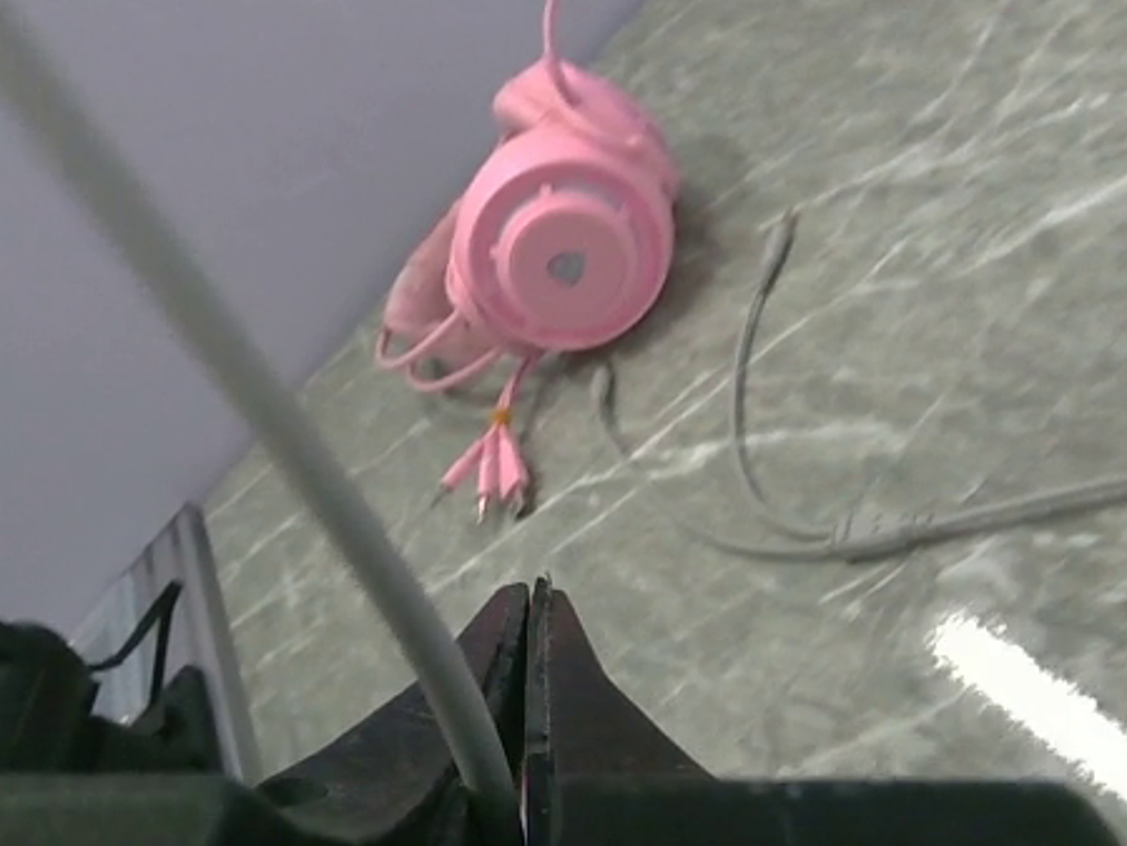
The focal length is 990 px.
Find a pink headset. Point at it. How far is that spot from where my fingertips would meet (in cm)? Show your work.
Where the fingertips would meet: at (527, 612), depth: about 14.9 cm
Pink headset: at (548, 257), depth: about 45.4 cm
Ahead = object depth - fingertip depth = 45.4 - 14.9 = 30.5 cm
Right of the fingertips: about -0.2 cm
Down from the fingertips: about -12.5 cm
Straight-line distance = sqrt(ahead^2 + right^2 + down^2) = sqrt(30.5^2 + (-0.2)^2 + (-12.5)^2) = 33.0 cm
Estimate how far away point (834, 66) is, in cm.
51.1
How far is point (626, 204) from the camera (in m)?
0.450
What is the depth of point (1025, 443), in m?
0.317
